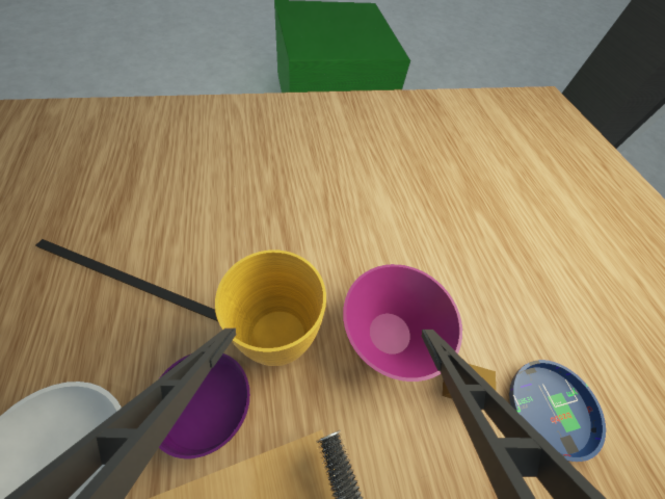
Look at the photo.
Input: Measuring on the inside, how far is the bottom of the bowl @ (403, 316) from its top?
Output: roughly 4.3 centimeters
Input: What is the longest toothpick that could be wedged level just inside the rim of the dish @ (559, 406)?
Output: roughly 7.1 centimeters
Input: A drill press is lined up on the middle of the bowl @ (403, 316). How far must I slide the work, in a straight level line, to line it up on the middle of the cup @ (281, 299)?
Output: roughly 10.3 centimeters
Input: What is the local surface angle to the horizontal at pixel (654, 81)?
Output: roughly 90°
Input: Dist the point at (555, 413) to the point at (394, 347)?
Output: roughly 14.7 centimeters
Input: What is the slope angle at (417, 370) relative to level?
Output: roughly 58°
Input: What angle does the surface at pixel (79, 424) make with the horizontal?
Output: roughly 1°
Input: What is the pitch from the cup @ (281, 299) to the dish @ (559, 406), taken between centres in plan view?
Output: roughly 24.7 centimeters
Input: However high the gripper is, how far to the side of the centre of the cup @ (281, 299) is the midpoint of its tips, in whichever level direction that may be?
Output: roughly 4.8 centimeters
